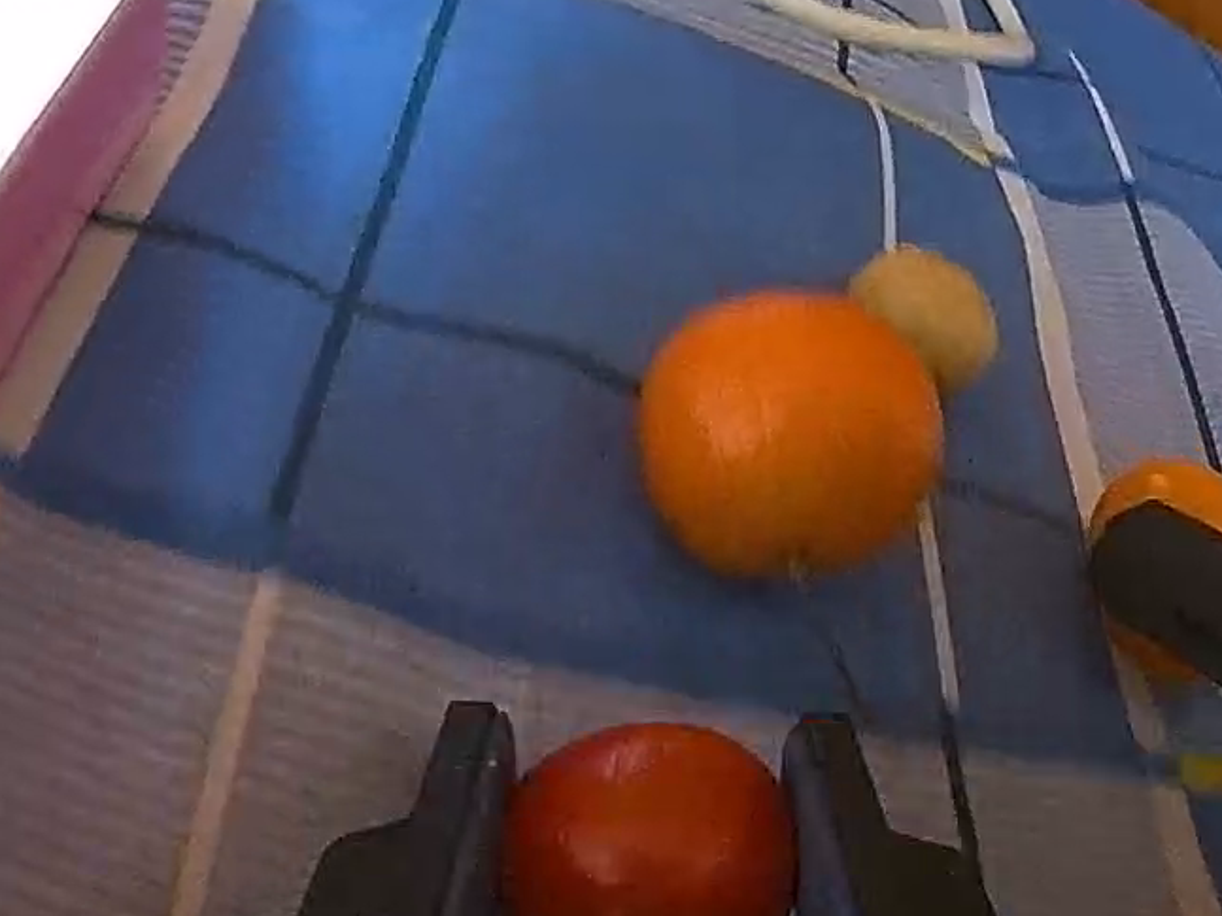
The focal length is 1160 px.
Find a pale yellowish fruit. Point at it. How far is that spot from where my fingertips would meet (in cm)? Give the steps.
Where the fingertips would meet: pixel (638, 739), depth ≈ 13.1 cm
Pale yellowish fruit: pixel (932, 308), depth ≈ 19.0 cm
Forward = object depth - fingertip depth = 19.0 - 13.1 = 5.9 cm
Right of the fingertips ≈ 4.9 cm
Down from the fingertips ≈ -5.6 cm
Distance = √(forward² + right² + down²) = √(5.9² + 4.9² + (-5.6)²) = 9.5 cm
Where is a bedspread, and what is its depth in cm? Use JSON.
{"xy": [578, 182], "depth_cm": 19.6}
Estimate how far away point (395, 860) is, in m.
0.090
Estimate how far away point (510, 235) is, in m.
0.183
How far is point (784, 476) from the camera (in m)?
0.142
